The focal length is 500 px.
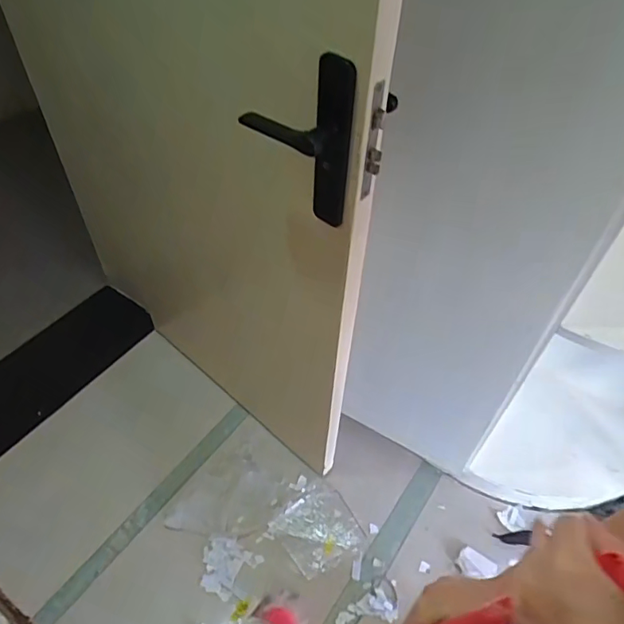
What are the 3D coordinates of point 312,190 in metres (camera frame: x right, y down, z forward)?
(0.001, -0.169, 0.698)

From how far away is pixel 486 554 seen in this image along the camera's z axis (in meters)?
1.214

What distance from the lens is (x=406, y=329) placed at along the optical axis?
2.988 feet

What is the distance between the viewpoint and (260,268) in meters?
0.951

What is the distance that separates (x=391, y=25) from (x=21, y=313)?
1.321 metres

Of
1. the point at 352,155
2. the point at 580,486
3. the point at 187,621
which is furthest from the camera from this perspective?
the point at 580,486

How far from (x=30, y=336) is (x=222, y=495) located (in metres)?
0.736

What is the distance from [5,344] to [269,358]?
0.852 meters

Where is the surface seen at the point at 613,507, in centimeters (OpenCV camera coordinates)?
(76.0, 49.3, 126.7)

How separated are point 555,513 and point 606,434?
248 mm

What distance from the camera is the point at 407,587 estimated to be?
117.7 cm

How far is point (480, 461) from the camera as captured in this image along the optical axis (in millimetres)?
1267

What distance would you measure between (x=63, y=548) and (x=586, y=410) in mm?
1373

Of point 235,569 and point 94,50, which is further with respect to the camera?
point 235,569

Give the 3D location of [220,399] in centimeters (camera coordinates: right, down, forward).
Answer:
(-26.4, 25.3, 144.3)

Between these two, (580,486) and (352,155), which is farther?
(580,486)

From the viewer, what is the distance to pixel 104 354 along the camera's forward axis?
1536 mm

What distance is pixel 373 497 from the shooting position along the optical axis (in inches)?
51.03

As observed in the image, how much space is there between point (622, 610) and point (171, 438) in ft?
4.180

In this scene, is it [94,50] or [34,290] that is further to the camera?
[34,290]

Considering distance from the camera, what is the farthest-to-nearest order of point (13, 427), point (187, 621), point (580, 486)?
point (13, 427)
point (580, 486)
point (187, 621)

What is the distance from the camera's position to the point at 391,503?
1292 millimetres

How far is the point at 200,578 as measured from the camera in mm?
1181
